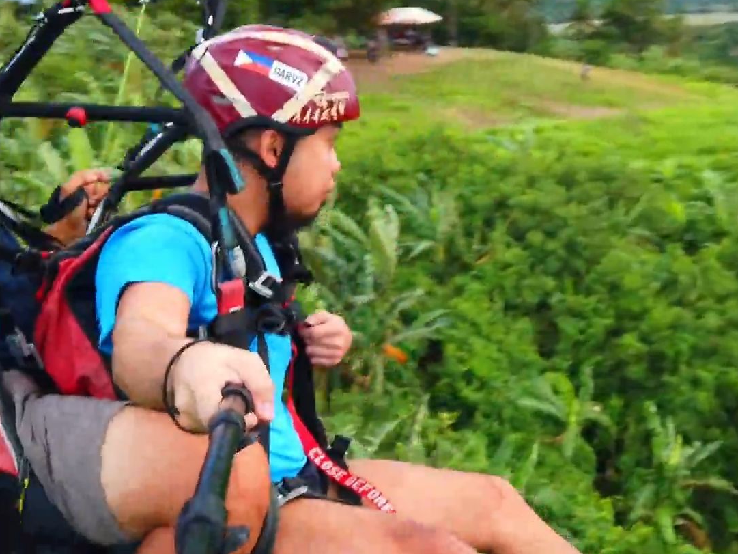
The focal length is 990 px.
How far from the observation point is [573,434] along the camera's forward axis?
4.45 metres

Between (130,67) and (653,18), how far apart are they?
63.0ft

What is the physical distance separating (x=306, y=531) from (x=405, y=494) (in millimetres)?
539

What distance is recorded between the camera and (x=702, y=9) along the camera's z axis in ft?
92.8

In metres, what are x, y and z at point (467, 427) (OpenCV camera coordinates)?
(0.45, 0.68, 4.46)

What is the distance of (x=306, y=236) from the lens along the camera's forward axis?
16.4 feet

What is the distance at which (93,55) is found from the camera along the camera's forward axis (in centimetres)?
685

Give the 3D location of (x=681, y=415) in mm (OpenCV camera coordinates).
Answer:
(1507, 668, 4695)

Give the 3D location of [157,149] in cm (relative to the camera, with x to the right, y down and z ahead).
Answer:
(-47, -28, 224)

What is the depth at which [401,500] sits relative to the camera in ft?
8.21

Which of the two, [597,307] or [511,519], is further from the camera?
[597,307]

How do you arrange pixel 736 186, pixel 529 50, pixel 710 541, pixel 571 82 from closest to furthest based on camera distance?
pixel 710 541 < pixel 736 186 < pixel 571 82 < pixel 529 50

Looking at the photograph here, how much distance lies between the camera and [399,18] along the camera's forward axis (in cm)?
1311

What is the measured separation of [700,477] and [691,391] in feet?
1.41

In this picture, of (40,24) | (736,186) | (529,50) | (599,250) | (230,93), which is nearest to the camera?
(40,24)

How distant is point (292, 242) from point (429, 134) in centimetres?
449

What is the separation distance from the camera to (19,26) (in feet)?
20.9

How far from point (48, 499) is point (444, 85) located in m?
10.6

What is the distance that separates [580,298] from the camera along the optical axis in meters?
5.15

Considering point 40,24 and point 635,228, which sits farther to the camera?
point 635,228

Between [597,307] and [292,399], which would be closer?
[292,399]

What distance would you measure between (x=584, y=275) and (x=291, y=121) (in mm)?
3525

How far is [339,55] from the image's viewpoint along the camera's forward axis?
2.38m
